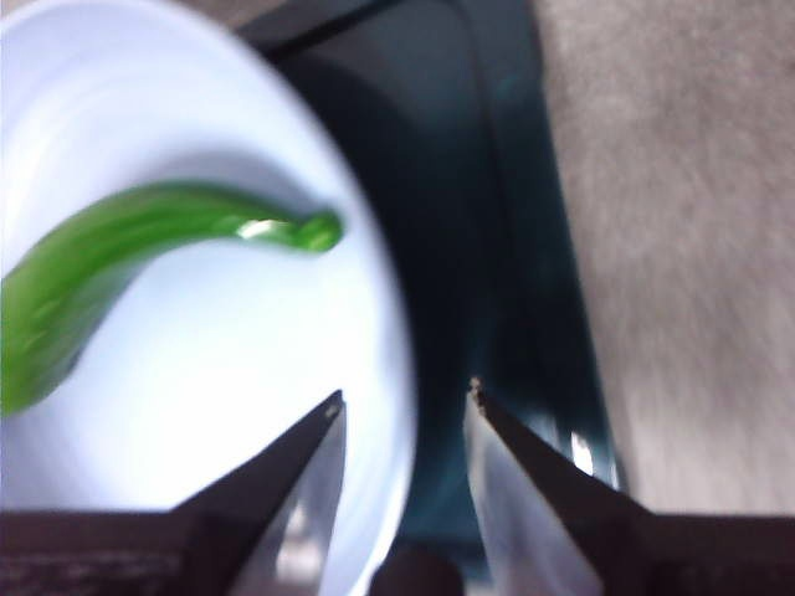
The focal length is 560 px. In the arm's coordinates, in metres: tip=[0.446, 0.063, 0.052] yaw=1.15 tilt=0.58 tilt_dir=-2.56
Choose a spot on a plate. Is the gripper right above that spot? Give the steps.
Plate: pixel (230, 338)
Spot straight below the gripper: (465, 400)
Error right in the picture ≈ -0.078 m
Error up in the picture ≈ 0.011 m
Picture right, in the arm's axes = (cos(yaw), sin(yaw)) = (cos(1.15), sin(1.15)) = (0.408, 0.913)
Picture up, in the arm's axes = (-sin(yaw), cos(yaw)) = (-0.913, 0.408)
Move = error right · picture right + error up · picture up = -0.078 · (0.408, 0.913) + 0.011 · (-0.913, 0.408) = (-0.042, -0.067) m
Target = tip + move = (0.446, 0.063) + (-0.042, -0.067) = (0.404, -0.004) m
Distance to move = √((-0.042)² + (-0.067)²) = 0.079 m
Lined up (within 0.02 m)? 0.079 ≥ 0.02, so no
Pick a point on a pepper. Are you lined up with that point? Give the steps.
Pepper: pixel (72, 276)
Spot straight below the gripper: (465, 400)
Error right in the picture ≈ -0.110 m
Error up in the picture ≈ 0.031 m
Picture right, in the arm's axes = (cos(yaw), sin(yaw)) = (cos(1.15), sin(1.15)) = (0.408, 0.913)
Picture up, in the arm's axes = (-sin(yaw), cos(yaw)) = (-0.913, 0.408)
Move = error right · picture right + error up · picture up = -0.110 · (0.408, 0.913) + 0.031 · (-0.913, 0.408) = (-0.073, -0.088) m
Target = tip + move = (0.446, 0.063) + (-0.073, -0.088) = (0.373, -0.025) m
Distance to move = √((-0.073)² + (-0.088)²) = 0.114 m
Lined up (within 0.02 m)? 0.114 ≥ 0.02, so no
